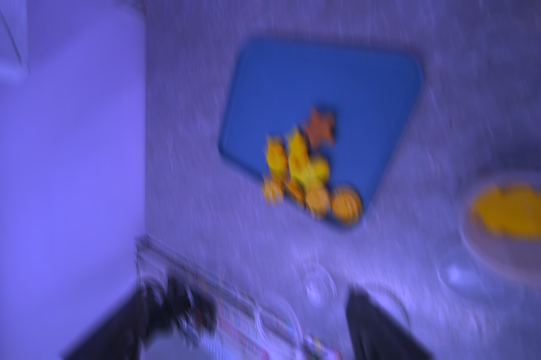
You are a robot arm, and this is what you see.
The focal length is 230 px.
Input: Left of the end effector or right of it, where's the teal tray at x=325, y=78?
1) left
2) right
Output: 2
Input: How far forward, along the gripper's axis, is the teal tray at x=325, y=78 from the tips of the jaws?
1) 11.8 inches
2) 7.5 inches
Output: 1
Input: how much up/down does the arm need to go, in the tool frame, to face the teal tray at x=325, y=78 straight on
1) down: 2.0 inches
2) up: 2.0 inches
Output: 2
